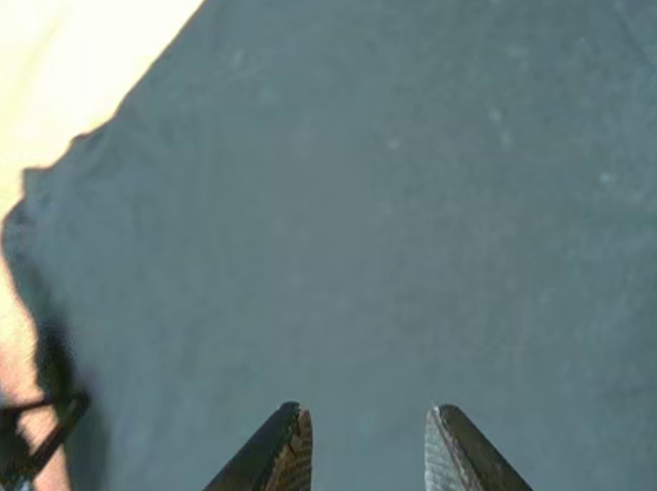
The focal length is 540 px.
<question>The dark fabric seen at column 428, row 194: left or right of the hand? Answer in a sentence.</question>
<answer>Pretty sure it's right.</answer>
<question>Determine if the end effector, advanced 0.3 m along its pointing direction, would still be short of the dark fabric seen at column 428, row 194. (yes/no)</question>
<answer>no</answer>
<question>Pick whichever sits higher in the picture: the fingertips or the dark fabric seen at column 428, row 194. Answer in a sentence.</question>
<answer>The dark fabric seen at column 428, row 194 is higher in the picture.</answer>
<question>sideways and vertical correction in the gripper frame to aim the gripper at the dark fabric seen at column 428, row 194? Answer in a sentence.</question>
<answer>Move 0.032 m to the right and 0.029 m down.</answer>
